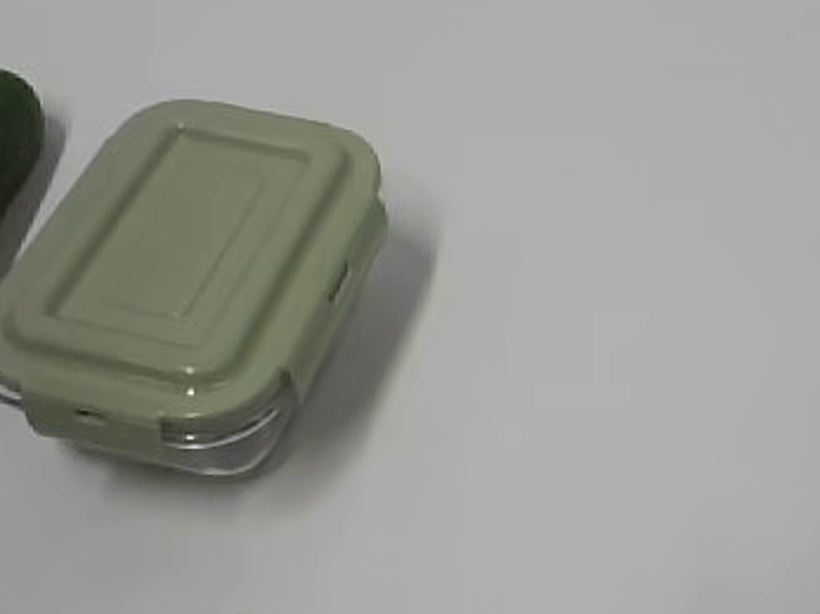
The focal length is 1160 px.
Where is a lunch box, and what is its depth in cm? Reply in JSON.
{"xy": [164, 327], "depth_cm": 34.8}
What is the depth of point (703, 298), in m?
0.441
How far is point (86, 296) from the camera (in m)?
0.354
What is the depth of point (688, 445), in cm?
40.3
